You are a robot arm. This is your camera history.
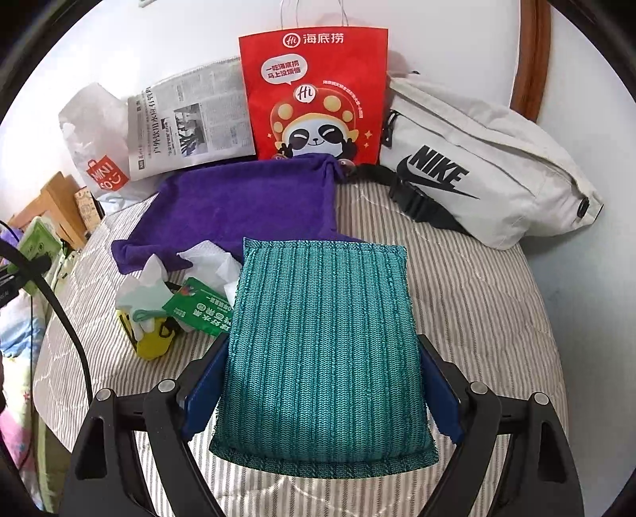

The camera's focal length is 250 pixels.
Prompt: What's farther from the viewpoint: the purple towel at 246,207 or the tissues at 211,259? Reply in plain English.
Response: Ranking the purple towel at 246,207 and the tissues at 211,259 by depth, the farther comes out as the purple towel.

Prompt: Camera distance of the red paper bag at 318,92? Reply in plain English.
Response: The estimated depth of the red paper bag at 318,92 from the camera is 31.4cm.

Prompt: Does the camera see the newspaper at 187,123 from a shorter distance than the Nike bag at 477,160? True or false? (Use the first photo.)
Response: False.

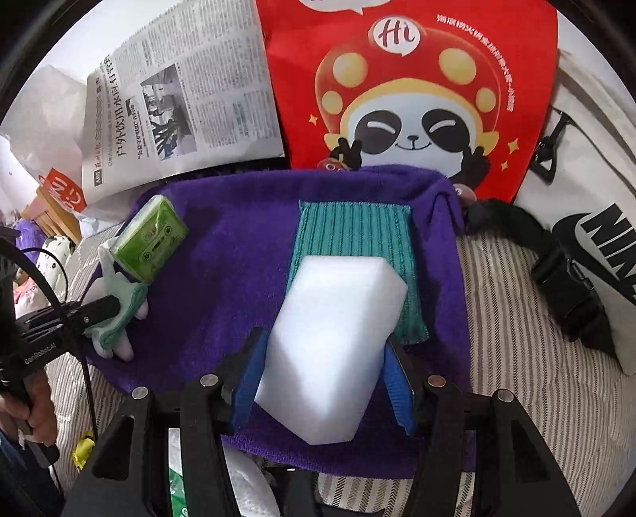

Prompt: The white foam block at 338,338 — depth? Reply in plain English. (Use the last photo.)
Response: From the lens, the white foam block at 338,338 is about 9.2cm away.

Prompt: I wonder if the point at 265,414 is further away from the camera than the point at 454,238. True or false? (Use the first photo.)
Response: False.

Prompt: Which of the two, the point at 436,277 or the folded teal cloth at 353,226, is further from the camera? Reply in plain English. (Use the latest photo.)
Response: Checking the point at 436,277 against the folded teal cloth at 353,226, the farther from the camera turns out to be the folded teal cloth at 353,226.

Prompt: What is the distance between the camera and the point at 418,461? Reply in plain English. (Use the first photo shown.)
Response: Measured from the camera, the point at 418,461 is 7.2cm away.

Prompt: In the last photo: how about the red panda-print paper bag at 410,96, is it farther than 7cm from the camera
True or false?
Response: True.

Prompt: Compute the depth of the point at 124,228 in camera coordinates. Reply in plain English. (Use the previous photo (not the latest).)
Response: The camera is separated from the point at 124,228 by 38.6cm.

